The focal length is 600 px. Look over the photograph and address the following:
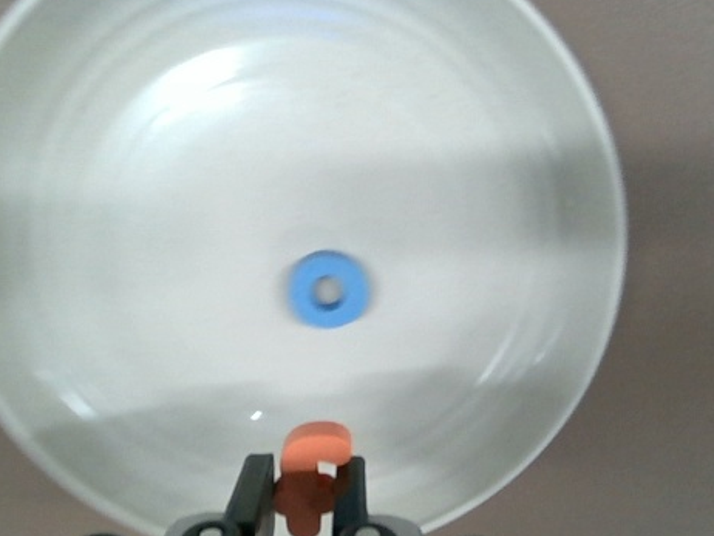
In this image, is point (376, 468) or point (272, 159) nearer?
point (272, 159)

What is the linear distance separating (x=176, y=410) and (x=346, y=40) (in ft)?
0.436

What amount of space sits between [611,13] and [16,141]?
0.179 meters

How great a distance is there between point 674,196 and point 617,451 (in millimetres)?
95

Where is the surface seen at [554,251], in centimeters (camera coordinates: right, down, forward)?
(6.1, -0.5, 18.6)

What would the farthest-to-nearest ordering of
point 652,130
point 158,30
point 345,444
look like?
point 652,130
point 158,30
point 345,444

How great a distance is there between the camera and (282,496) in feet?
0.488

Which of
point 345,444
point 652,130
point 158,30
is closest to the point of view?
point 345,444

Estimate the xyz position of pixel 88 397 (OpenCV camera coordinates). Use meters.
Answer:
(-0.090, 0.043, 0.197)

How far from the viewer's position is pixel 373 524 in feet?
0.394

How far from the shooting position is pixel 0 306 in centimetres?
18.1

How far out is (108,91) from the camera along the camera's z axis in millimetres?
173

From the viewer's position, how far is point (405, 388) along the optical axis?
0.206m

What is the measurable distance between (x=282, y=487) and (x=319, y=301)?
0.211 ft

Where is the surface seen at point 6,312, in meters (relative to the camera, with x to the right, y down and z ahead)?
(-0.109, 0.014, 0.182)

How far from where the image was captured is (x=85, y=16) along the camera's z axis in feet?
0.524

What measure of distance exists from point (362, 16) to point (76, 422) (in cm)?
15.7

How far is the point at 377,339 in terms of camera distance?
0.660 ft

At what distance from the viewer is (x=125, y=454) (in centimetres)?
20.0

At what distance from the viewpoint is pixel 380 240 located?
7.58 inches

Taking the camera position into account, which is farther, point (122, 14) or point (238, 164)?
point (238, 164)

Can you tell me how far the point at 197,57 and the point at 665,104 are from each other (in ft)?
0.473

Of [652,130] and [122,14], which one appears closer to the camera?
[122,14]
